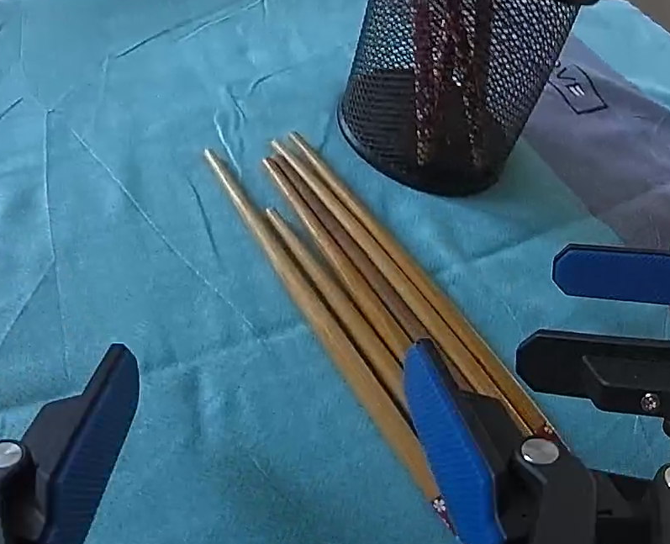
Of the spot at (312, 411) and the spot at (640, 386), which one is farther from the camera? The spot at (312, 411)
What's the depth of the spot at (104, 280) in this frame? 151 mm
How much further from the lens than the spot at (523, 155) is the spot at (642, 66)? 119 mm
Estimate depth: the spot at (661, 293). 152 mm
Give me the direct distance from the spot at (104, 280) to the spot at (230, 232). 46 mm
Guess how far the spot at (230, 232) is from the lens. 173 mm
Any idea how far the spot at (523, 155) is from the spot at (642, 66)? 236 mm
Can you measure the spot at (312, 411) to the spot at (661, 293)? 122 mm
